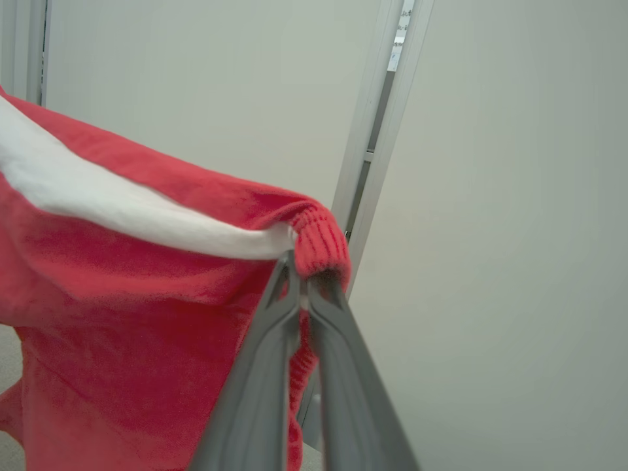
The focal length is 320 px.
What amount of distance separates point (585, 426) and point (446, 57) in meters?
0.651

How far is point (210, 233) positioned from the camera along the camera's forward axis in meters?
0.119

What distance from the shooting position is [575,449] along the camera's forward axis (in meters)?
0.545

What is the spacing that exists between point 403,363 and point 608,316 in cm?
32.9

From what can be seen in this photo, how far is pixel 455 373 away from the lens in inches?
23.54

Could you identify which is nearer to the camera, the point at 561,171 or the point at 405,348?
the point at 561,171

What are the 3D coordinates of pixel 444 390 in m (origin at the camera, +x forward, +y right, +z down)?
(0.608, 0.240, 0.286)

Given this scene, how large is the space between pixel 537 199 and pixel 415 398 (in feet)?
1.362

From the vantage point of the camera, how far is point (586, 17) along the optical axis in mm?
480

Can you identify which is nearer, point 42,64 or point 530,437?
point 530,437

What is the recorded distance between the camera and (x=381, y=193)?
24.09 inches

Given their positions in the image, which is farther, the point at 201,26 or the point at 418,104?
the point at 201,26

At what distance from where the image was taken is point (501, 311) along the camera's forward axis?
564mm

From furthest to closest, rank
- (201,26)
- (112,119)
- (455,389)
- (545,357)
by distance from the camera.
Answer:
(112,119), (201,26), (455,389), (545,357)

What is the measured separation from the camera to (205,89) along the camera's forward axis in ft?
2.357

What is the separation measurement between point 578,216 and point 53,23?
1332mm

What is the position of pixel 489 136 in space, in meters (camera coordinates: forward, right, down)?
(0.543, 0.287, -0.162)

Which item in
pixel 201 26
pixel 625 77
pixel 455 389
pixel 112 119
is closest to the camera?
pixel 625 77

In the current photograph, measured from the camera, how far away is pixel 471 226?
566 millimetres

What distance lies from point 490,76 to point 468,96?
0.140ft

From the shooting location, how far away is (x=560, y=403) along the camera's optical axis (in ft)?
1.793

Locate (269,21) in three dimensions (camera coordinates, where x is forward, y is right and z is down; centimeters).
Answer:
(65.1, -9.1, -43.9)

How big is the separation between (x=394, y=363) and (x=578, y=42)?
23.85 inches
